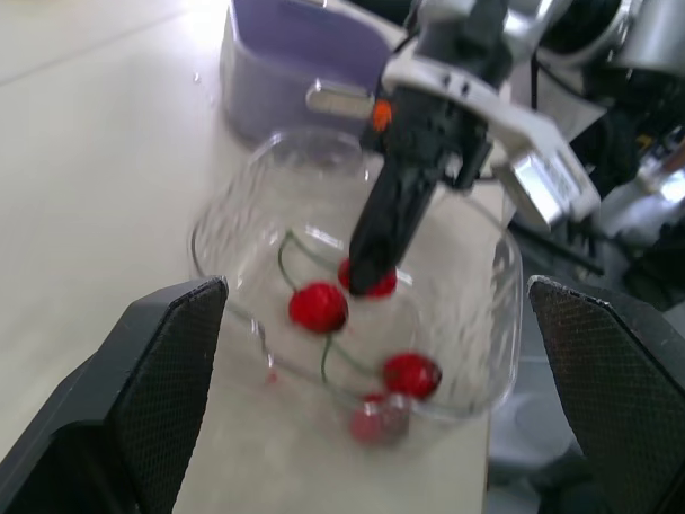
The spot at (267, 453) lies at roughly 7.9in from the camera.
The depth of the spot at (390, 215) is 8.2in.
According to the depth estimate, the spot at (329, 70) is 17.6in from the camera.
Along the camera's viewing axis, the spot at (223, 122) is 14.2in out.
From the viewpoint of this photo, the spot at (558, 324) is 3.5in away.
